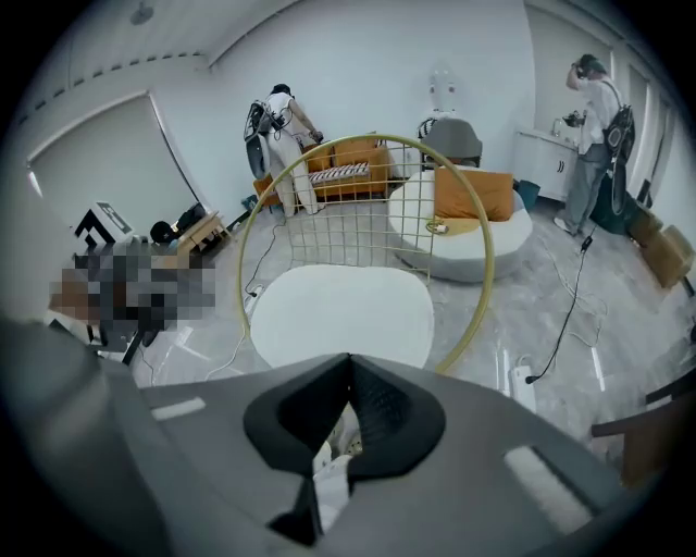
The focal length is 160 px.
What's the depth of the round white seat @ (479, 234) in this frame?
0.758 m

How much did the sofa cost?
I can't tell its price from a photo.

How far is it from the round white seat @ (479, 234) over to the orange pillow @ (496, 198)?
0.310 m

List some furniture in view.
Sofa, chairs, white cabinet

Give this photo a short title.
Two People Working in a Lounge

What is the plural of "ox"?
Oxen

